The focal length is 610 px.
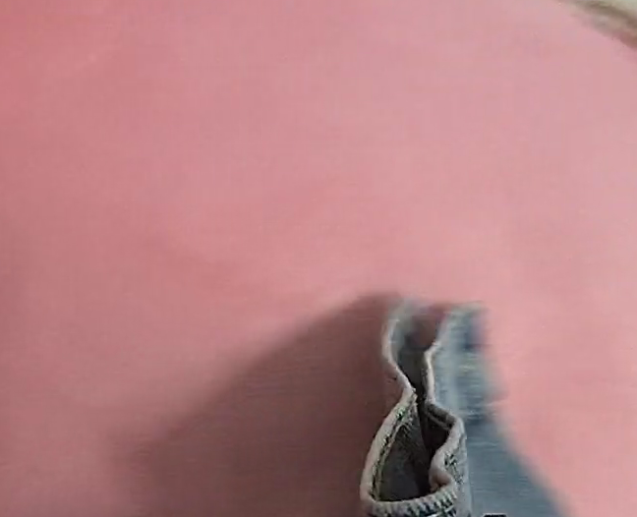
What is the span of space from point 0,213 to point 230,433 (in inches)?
3.80

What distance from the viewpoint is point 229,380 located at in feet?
0.566

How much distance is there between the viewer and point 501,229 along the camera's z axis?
25.8 cm

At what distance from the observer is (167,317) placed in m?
0.174

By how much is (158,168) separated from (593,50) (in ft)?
1.141

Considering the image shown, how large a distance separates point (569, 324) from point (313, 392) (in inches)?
5.25

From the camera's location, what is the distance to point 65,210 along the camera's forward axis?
0.175m

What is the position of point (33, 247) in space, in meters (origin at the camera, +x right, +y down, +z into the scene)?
(-0.084, -0.007, 0.166)

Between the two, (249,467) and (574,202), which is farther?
(574,202)

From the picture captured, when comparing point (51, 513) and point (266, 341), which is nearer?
point (51, 513)

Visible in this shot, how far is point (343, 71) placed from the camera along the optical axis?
25.8 centimetres

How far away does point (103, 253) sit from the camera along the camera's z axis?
0.175 metres

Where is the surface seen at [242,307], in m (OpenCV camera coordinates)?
(-0.023, 0.014, 0.186)

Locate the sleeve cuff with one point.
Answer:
(422, 473)

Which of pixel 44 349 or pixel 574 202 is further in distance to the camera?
pixel 574 202

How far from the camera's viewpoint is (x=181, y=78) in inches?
8.55

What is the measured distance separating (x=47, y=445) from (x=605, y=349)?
23.4cm

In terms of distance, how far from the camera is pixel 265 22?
0.250 metres
